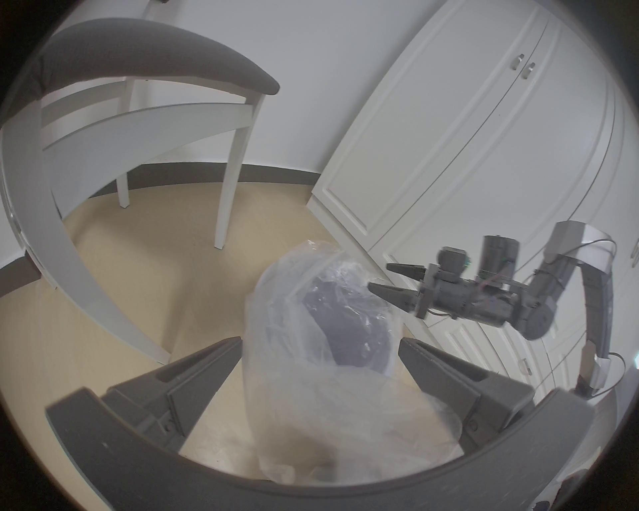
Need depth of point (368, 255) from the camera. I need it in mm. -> approx. 707 millimetres
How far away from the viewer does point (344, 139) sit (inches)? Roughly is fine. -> approx. 25 inches
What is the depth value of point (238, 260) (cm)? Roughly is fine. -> approx. 48 centimetres
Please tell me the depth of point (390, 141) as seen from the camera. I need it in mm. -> approx. 529 millimetres
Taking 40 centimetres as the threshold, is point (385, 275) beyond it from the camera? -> yes
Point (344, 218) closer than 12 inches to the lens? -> no
